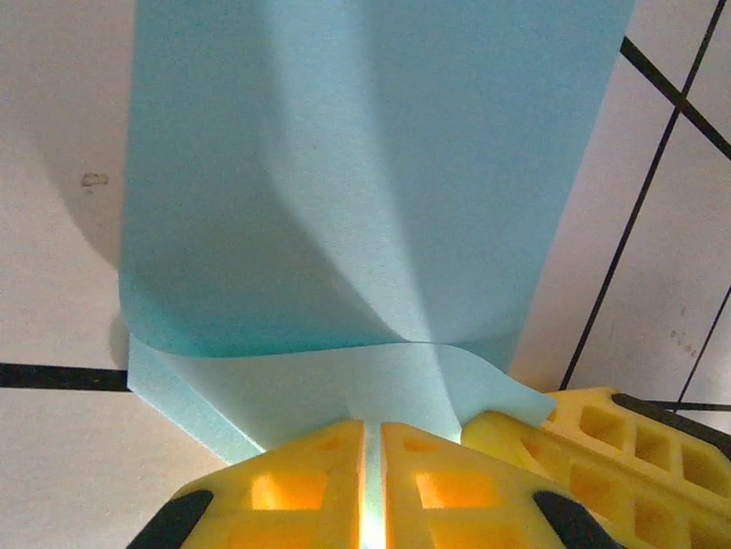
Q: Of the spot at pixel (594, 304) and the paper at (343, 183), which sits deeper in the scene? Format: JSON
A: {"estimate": "spot at pixel (594, 304)"}
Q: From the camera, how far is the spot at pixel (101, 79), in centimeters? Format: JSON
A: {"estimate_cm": 6.2}
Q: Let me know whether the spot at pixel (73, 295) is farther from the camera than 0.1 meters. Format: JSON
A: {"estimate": false}
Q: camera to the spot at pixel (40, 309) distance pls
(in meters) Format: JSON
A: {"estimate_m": 0.066}
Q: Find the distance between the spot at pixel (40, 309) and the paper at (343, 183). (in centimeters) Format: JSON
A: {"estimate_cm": 5.3}
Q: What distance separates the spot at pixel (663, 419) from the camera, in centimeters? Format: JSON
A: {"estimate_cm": 12.0}
